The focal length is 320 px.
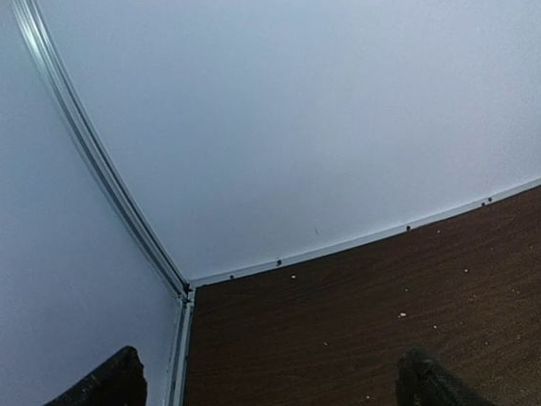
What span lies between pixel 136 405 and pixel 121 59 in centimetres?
48.8

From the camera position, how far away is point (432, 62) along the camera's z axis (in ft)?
1.493

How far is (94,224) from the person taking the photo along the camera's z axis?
0.469 metres

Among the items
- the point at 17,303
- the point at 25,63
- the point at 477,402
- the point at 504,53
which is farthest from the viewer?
the point at 504,53

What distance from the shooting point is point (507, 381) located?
0.997 feet

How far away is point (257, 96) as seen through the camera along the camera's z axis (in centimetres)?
48.1

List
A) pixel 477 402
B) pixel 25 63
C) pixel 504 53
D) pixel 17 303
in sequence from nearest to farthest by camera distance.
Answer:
1. pixel 477 402
2. pixel 17 303
3. pixel 25 63
4. pixel 504 53

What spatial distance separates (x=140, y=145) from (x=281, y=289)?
353mm

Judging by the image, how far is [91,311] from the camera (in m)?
0.394

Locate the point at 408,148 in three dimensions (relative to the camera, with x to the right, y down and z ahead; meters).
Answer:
(0.245, -0.097, 0.537)

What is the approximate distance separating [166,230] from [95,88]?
11.60 inches

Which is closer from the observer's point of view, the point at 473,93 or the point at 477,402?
the point at 477,402

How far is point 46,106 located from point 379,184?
1.915ft

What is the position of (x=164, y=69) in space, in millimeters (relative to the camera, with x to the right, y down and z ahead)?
(-161, -202, 448)

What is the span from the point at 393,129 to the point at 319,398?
438mm

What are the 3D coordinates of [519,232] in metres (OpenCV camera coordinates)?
(0.465, 0.056, 0.484)

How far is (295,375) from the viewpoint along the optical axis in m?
0.426

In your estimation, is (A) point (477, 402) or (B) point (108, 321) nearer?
(A) point (477, 402)

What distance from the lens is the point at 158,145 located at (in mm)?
514

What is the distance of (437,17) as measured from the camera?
41.5 centimetres

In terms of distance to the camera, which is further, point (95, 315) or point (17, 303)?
point (95, 315)

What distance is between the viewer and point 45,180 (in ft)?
1.235

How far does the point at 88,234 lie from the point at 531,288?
27.78 inches
